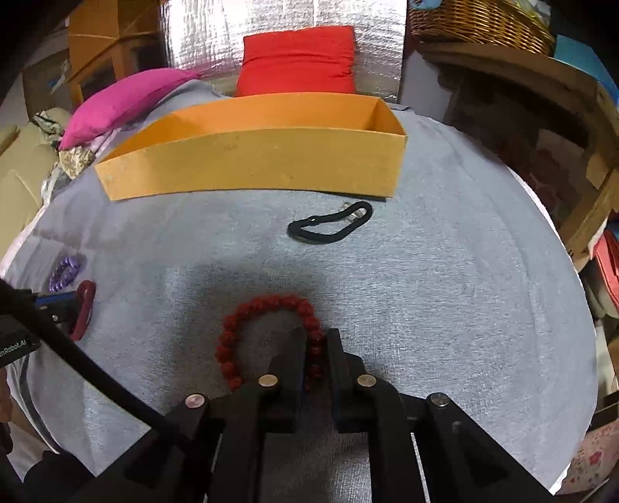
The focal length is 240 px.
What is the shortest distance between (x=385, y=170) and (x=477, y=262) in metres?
0.108

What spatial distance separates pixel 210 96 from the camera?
19.60 inches

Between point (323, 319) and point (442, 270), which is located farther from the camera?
point (442, 270)

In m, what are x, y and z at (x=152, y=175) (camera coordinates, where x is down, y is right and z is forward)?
(-0.106, -0.175, 0.199)

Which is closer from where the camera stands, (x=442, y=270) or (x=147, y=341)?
(x=147, y=341)

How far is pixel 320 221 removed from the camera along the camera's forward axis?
0.182 meters

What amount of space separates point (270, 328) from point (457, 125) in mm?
1077

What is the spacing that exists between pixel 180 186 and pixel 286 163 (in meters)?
0.121

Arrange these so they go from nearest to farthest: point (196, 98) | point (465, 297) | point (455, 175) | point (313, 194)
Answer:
point (465, 297) < point (313, 194) < point (455, 175) < point (196, 98)

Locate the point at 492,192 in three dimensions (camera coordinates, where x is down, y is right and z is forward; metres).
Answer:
(-0.104, 0.233, 0.231)

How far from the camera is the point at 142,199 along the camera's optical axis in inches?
8.85

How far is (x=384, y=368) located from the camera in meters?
0.117

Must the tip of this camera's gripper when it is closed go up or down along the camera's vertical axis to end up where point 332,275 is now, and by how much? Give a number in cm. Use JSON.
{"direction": "up", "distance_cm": 3.5}

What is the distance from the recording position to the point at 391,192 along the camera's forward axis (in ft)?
0.637

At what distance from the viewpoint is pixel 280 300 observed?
138mm

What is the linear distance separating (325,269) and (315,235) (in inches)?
1.09

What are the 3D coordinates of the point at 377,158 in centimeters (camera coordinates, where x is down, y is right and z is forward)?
(-9.1, 5.1, 17.0)

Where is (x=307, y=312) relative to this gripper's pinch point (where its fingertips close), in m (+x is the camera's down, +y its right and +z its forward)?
(-0.014, -0.004, 0.003)

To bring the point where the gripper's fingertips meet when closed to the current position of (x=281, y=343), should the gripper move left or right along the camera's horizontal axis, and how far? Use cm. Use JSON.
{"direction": "left", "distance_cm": 1.9}

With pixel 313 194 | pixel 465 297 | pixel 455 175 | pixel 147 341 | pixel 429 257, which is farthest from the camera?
pixel 455 175

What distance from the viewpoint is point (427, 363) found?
0.117 meters

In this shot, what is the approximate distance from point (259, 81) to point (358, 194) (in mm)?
699

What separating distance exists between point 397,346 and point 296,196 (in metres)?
0.150

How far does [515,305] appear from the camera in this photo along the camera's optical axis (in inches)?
5.37

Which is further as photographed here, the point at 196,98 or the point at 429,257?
the point at 196,98

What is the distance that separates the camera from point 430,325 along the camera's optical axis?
13.1cm

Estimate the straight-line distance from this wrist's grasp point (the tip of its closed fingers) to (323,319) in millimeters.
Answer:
12
